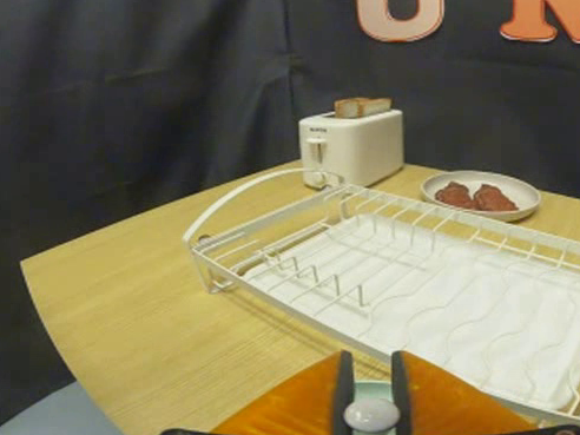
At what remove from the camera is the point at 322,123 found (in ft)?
2.09

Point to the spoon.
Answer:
(371,413)

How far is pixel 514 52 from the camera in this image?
591 mm

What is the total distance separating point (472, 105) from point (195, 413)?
2.576ft

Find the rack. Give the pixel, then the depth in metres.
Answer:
[443, 305], 0.364 metres

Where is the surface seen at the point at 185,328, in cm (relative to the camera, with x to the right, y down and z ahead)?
(-11.9, 13.7, 40.0)

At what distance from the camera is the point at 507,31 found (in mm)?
577

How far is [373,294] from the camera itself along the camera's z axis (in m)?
0.41

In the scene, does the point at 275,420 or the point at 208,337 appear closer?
the point at 275,420

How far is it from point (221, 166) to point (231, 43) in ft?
1.39

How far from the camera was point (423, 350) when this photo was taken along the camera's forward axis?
0.32m

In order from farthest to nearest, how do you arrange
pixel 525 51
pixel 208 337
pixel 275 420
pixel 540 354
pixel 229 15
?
pixel 229 15 → pixel 525 51 → pixel 208 337 → pixel 540 354 → pixel 275 420

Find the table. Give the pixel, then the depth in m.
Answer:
(126, 316), 0.427 m

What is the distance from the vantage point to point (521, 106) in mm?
628

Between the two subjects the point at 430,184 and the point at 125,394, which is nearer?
the point at 125,394

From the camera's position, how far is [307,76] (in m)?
1.08

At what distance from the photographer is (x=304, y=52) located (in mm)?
1042

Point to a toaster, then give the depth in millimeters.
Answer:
(351,146), 629 millimeters

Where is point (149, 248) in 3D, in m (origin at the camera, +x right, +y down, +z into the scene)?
(-0.225, 0.054, 0.584)

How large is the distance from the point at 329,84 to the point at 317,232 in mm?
661

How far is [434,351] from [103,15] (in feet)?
3.46
